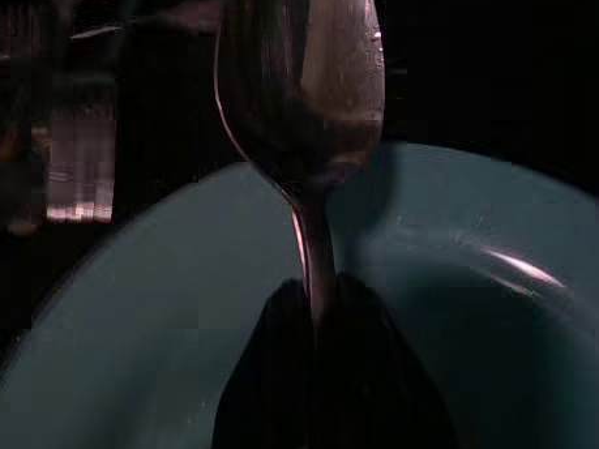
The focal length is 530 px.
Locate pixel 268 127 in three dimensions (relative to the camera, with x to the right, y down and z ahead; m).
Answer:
(-0.007, -0.020, 0.110)

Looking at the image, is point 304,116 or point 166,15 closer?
point 304,116

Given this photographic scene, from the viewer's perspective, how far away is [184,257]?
0.155m

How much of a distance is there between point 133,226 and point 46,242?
1.78 inches

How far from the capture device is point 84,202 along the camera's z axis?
0.605ft

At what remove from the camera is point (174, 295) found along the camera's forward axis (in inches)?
5.95

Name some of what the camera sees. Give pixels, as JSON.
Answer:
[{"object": "spoon", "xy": [300, 56]}]

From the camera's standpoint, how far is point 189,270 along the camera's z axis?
154 millimetres

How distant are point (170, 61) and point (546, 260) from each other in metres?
0.163

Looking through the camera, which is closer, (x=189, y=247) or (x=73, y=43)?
(x=189, y=247)

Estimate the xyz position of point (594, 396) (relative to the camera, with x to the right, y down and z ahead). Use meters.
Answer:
(0.075, 0.044, 0.136)

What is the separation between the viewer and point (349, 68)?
0.113m

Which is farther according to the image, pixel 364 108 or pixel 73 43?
pixel 73 43

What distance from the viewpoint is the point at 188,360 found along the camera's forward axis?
0.147 metres

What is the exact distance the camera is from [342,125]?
11.2 cm

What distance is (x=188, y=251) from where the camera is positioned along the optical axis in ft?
0.510

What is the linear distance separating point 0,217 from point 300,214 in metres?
0.130

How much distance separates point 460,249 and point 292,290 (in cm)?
7.4
